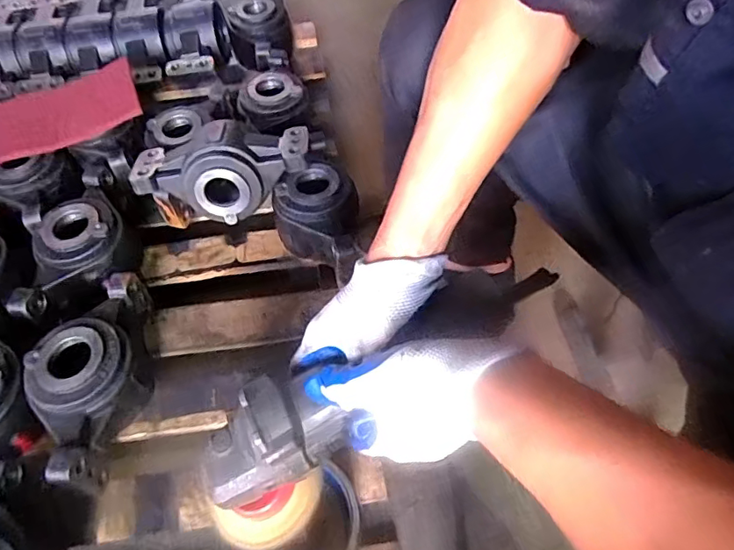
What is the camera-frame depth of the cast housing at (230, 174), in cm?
70.2
